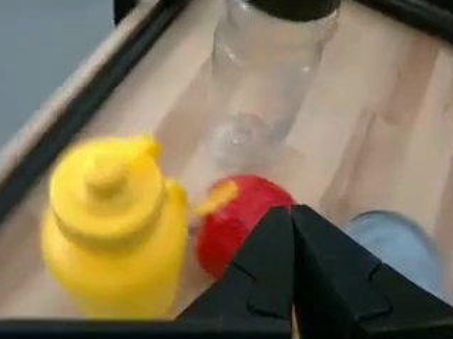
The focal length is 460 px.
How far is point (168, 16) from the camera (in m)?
0.47
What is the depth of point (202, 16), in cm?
50.0
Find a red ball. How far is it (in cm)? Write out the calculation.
Pixel: (231, 222)
Edge pixels: (196, 250), (267, 181)
Apparent size = sqrt((267 - 196)^2 + (250 - 181)^2) = 99 px
Real size ≈ 6.8 cm
Depth = focal length * real size / apparent size = 460 * 6.8 / 99 = 31.6 cm
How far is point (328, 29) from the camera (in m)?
0.28
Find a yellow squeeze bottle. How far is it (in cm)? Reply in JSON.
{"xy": [117, 214], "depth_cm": 18.7}
